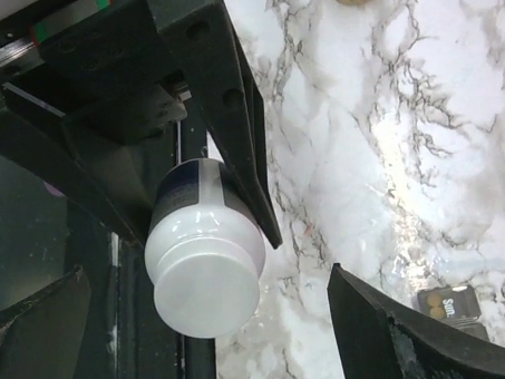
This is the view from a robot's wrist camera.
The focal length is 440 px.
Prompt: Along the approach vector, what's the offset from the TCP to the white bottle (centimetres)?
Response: 1.2 cm.

